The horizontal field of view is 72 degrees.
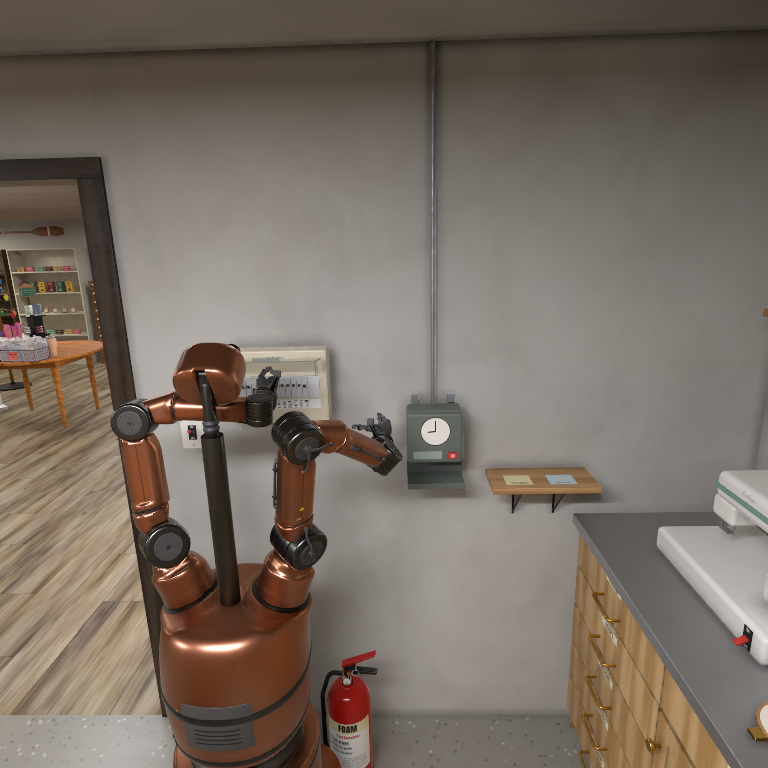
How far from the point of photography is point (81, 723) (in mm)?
2094

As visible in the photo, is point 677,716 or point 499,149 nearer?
point 677,716

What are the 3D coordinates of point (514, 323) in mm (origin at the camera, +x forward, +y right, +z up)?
(1698, 419, 194)

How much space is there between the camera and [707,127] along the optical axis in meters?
1.543

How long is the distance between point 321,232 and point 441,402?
67.0 centimetres

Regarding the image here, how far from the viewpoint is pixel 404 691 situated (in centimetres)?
206.9

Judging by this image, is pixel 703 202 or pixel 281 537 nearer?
pixel 281 537

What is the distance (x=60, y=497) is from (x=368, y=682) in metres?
3.138

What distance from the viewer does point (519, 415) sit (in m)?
1.775

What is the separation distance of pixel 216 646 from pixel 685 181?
179.9 cm

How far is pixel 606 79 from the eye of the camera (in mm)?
1517

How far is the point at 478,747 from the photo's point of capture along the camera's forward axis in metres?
1.953

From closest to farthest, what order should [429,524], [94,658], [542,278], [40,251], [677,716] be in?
[677,716] → [542,278] → [429,524] → [94,658] → [40,251]

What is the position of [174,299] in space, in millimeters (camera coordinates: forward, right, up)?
(1701, -674, 272)

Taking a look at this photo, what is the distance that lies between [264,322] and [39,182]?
82.5 cm

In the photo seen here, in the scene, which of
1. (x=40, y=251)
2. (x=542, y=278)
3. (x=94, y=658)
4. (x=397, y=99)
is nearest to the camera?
(x=397, y=99)

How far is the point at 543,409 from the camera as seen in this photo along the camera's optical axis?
1.768 m

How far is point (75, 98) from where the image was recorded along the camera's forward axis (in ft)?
5.111

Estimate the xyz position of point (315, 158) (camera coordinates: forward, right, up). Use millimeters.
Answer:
(1586, -205, 676)

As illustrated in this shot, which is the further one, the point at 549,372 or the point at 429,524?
the point at 429,524

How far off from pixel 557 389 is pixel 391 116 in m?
0.995

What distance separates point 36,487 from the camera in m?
4.229

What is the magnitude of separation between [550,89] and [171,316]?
1.343 metres
